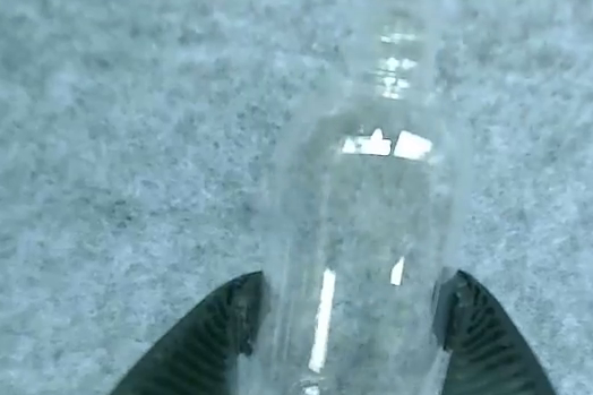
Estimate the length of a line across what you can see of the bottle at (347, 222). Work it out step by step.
True size ≈ 4.4 cm
Edges: (271, 212), (452, 238)
Apparent size = sqrt((452 - 271)^2 + (238 - 212)^2) = 183 px
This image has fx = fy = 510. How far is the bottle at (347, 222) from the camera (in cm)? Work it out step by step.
Distance from the camera = focal length * true size / apparent size = 510 * 4.4 / 183 = 12.3 cm
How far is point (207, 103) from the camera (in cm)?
11.5
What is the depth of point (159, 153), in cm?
11.7
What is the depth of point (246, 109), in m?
0.116
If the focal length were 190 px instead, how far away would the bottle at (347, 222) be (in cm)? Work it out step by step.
Distance from the camera = focal length * true size / apparent size = 190 * 4.4 / 183 = 4.6 cm
